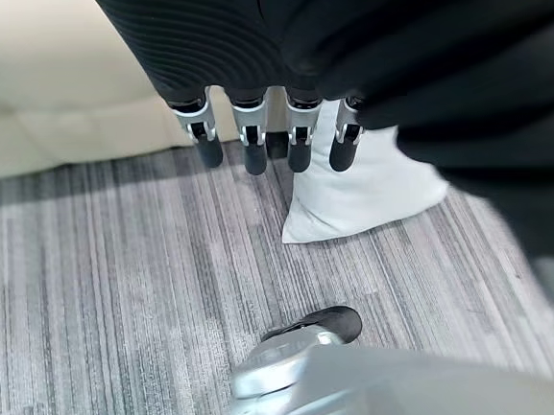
The distance between the lens and point (25, 128) is 48.5 cm.
Between point (234, 96) and point (459, 385), the object deeper in the scene is point (459, 385).
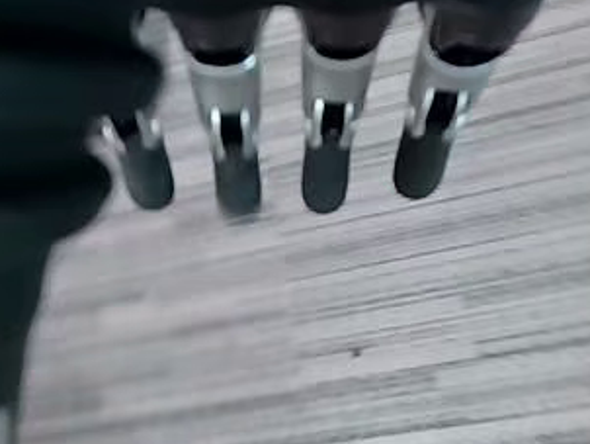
The distance between the lens and point (274, 398) is 61.4 cm.
Between point (454, 159) and point (385, 411), the object deeper in the scene is point (454, 159).
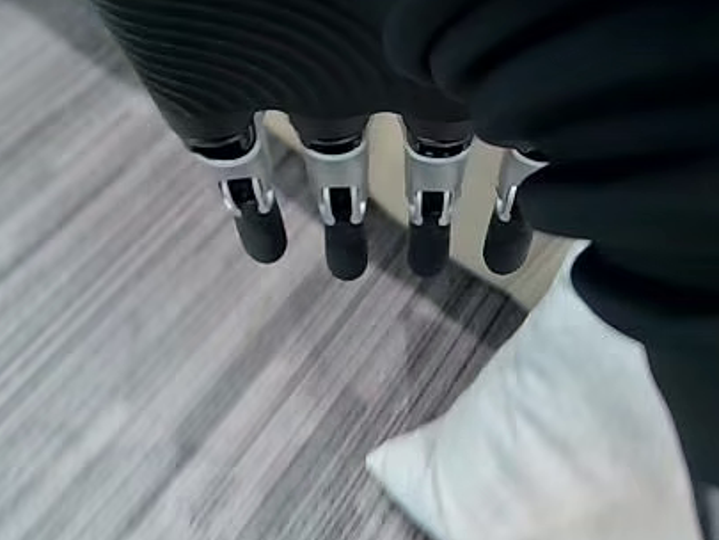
The distance between the lens and point (22, 11) is 82.7 cm.
Between point (567, 151) and point (332, 160), the object deeper in the scene is point (332, 160).
